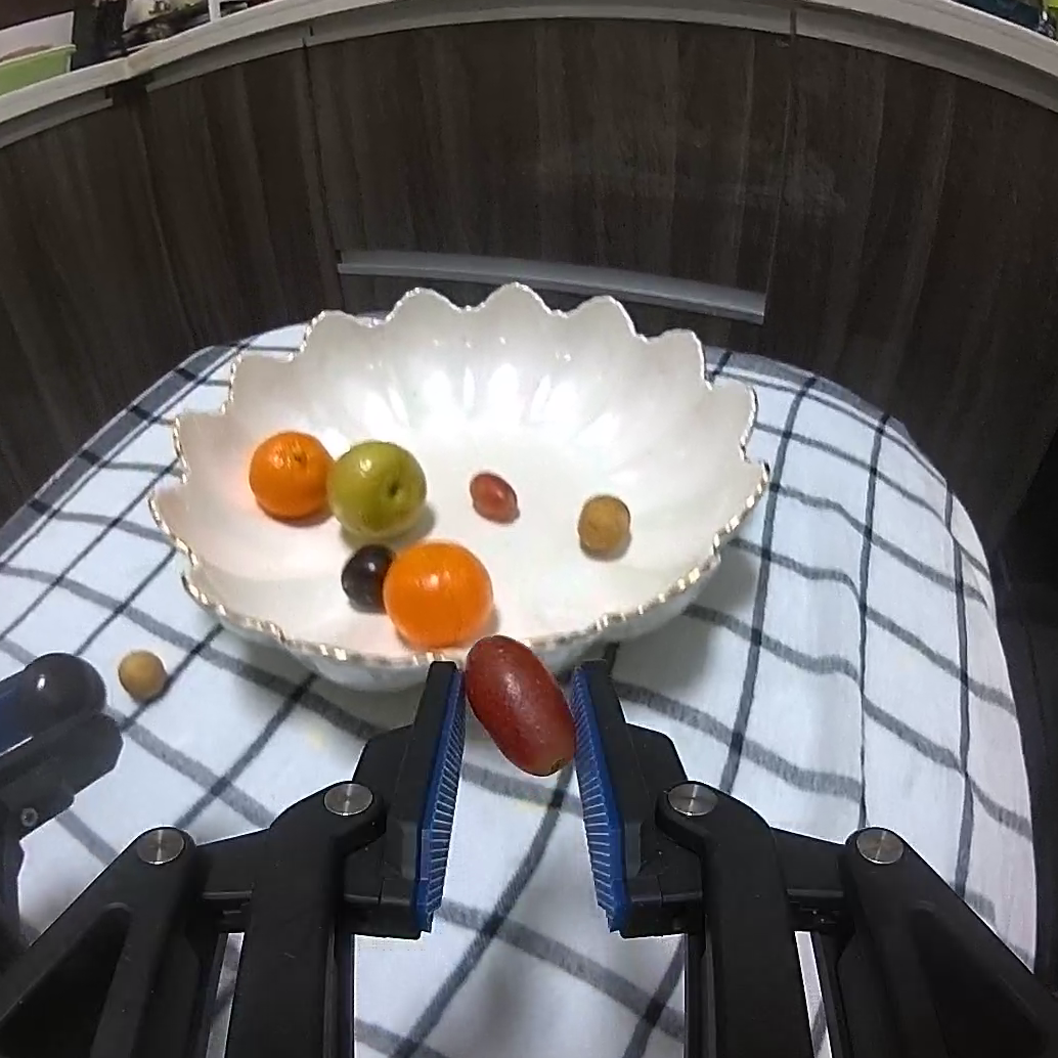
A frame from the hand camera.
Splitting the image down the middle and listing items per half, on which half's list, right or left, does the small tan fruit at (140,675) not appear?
right
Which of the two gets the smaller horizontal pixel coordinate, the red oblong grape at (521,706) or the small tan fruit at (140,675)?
the small tan fruit
